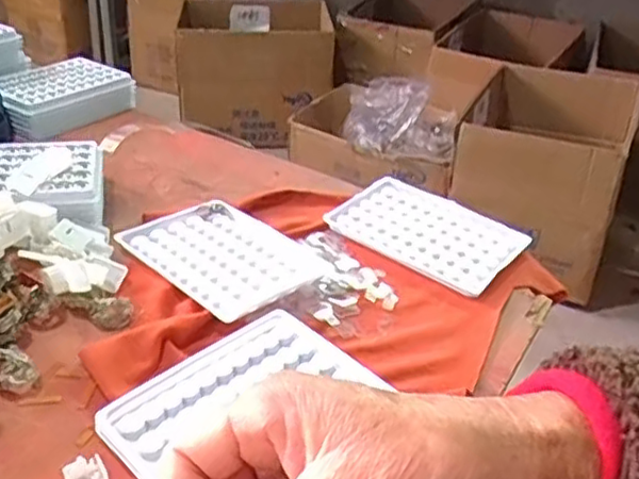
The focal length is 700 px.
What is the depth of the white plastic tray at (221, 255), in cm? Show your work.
Endpoints: (115, 235), (325, 270)
True size ~ 14.6 cm
Size in pixels = sqrt((325 - 115)**2 + (270 - 235)**2) = 213 px
Distance from the camera = focal length * true size / size in pixels = 700 * 14.6 / 213 = 48.0 cm
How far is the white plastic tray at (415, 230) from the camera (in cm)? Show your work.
Endpoints: (324, 215), (531, 241)
True size ~ 15.6 cm
Size in pixels = sqrt((531 - 324)**2 + (241 - 215)**2) = 209 px
Distance from the camera = focal length * true size / size in pixels = 700 * 15.6 / 209 = 52.2 cm
